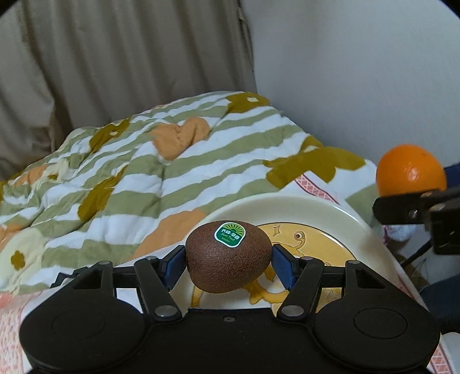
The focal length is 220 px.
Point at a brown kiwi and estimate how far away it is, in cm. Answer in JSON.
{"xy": [228, 256], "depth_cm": 12.5}
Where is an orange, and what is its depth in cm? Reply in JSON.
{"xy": [411, 170], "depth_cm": 9.5}
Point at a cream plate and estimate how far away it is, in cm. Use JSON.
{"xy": [322, 211], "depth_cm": 20.4}
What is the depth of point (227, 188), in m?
0.483
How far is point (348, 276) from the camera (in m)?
0.081
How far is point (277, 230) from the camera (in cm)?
21.7
